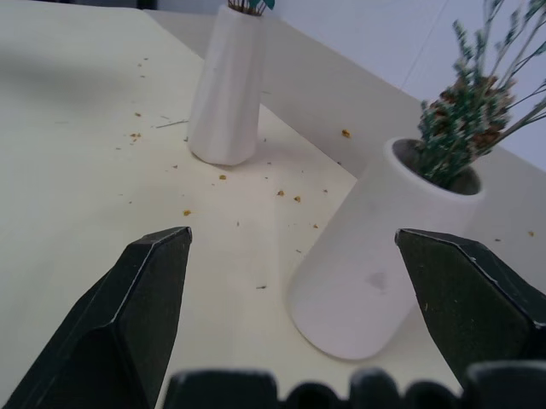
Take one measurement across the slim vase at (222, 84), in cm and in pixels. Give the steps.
Physical span ≈ 5.7 cm
Edge pixels: (200, 83), (259, 88)
Apparent span = √((259 - 200)² + (88 - 83)²) = 59 px
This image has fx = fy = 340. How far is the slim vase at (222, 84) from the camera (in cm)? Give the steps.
Distance from the camera = focal length × physical span / apparent span = 340 × 5.7 / 59 = 32.8 cm
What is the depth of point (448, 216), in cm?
16.2
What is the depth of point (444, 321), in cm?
8.1
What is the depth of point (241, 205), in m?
0.329
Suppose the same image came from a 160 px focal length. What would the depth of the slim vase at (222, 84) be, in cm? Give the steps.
Distance from the camera = focal length × physical span / apparent span = 160 × 5.7 / 59 = 15.5 cm
